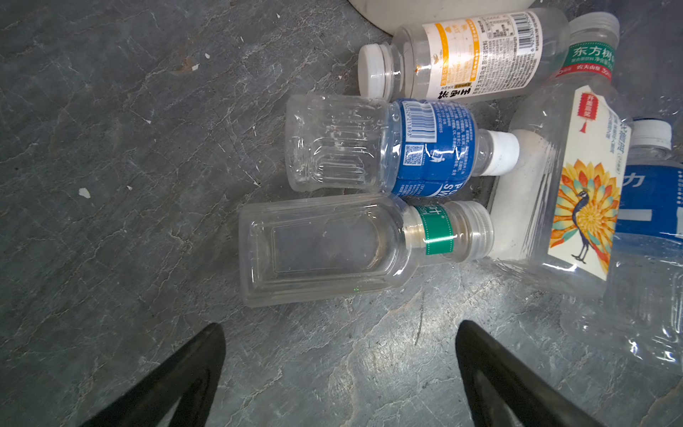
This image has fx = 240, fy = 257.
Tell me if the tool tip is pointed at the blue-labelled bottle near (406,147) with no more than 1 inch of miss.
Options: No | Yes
No

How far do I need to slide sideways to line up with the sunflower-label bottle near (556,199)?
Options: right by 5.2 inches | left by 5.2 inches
right by 5.2 inches

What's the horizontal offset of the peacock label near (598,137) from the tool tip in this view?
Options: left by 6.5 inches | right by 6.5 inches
right by 6.5 inches

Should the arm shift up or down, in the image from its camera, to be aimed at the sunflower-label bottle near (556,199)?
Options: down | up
up

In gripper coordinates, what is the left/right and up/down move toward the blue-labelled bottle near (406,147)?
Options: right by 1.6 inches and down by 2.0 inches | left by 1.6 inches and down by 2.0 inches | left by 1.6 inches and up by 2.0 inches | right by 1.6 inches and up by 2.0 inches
right by 1.6 inches and up by 2.0 inches

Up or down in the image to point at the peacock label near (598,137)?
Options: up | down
up

